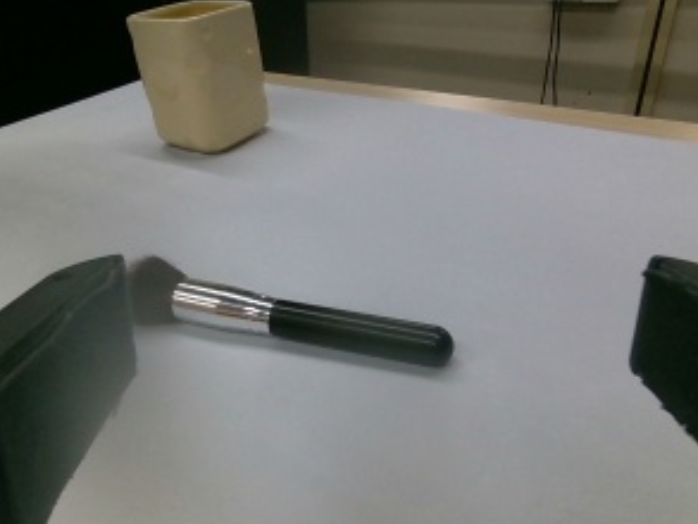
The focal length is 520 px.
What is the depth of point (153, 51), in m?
0.40
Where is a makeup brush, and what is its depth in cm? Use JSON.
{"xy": [172, 296], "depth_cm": 24.8}
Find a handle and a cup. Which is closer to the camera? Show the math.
Handle: at (401, 339), depth: about 21.5 cm
Cup: at (194, 36), depth: about 38.1 cm
Comparison: 21.5 < 38.1
Answer: handle
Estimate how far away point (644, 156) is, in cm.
36.3
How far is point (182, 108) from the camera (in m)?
0.41
